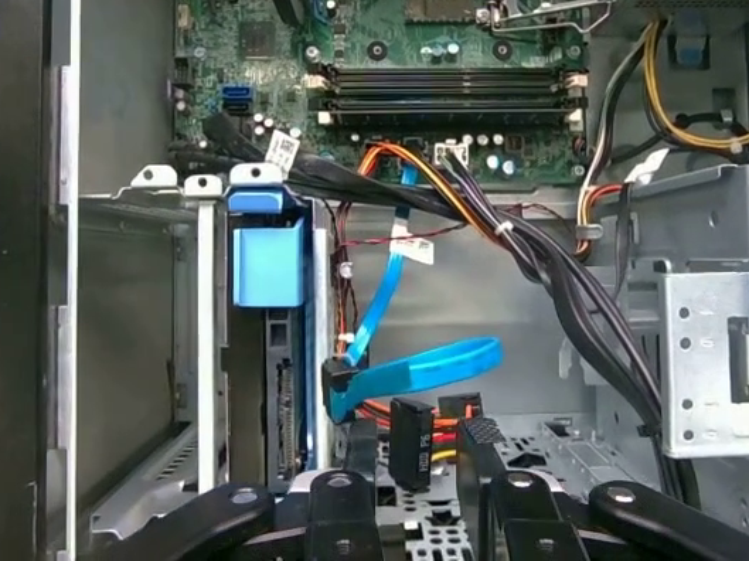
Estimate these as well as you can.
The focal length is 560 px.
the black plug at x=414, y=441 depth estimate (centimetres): 16
